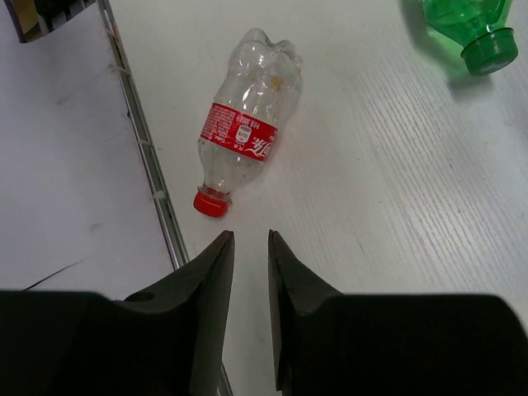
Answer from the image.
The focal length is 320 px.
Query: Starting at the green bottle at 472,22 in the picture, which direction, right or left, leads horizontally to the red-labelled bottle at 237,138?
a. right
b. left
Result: b.
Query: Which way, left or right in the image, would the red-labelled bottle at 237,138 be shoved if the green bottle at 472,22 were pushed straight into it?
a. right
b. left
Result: b.
